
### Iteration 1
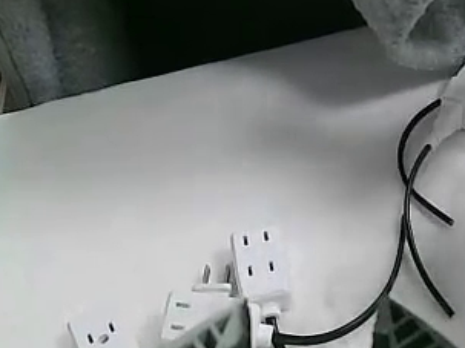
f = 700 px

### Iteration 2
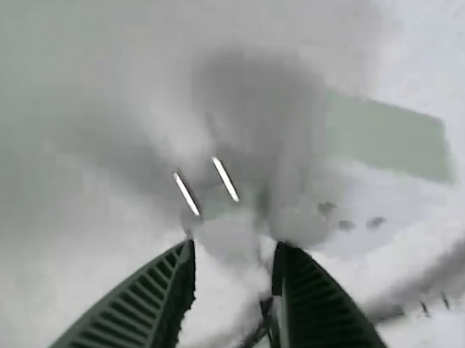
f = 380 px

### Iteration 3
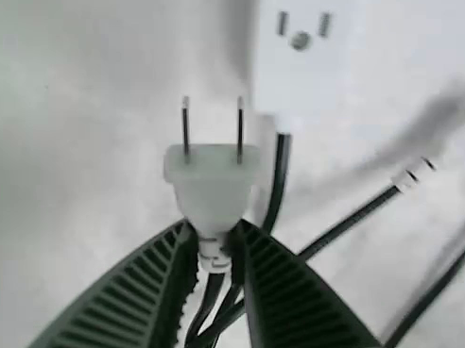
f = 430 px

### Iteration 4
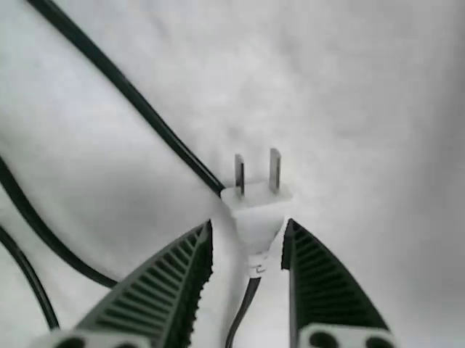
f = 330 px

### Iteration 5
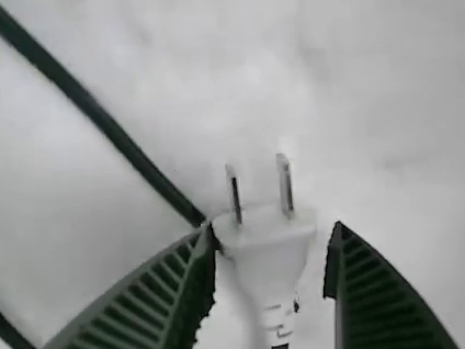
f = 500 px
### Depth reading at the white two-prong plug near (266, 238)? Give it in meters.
Approx. 0.115 m.

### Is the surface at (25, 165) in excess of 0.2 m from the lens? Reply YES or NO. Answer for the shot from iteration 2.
NO.

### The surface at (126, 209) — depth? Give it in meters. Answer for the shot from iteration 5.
Approx. 0.124 m.

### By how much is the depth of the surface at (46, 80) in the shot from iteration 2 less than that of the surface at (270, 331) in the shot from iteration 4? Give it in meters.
0.090 m.

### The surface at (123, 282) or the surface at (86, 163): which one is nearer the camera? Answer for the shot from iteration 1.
The surface at (123, 282).

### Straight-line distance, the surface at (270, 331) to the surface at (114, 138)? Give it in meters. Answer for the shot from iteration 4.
Approx. 0.135 m.

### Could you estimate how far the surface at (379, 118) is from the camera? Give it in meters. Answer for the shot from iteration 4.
Approx. 0.108 m.

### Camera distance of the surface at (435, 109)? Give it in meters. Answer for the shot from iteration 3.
Approx. 0.143 m.

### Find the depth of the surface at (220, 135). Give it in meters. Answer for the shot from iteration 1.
Approx. 0.468 m.

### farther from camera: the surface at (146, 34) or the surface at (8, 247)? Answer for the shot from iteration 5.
The surface at (8, 247).

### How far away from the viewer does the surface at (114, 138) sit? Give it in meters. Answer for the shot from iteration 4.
Approx. 0.106 m.

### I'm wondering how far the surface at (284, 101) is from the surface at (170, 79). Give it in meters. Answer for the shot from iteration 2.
Approx. 0.028 m.

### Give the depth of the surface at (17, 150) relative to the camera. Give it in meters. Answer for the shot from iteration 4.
Approx. 0.107 m.

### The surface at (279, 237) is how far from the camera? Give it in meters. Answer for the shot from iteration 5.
Approx. 0.115 m.

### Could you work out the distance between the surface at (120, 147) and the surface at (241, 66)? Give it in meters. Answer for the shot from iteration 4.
Approx. 0.047 m.

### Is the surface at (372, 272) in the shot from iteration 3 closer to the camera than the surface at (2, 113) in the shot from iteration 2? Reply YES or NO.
NO.

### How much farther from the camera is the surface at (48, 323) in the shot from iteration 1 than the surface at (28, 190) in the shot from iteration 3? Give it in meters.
0.224 m.

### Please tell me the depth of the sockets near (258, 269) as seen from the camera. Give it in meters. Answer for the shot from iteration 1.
Approx. 0.378 m.

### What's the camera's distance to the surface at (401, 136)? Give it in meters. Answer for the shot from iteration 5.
Approx. 0.114 m.

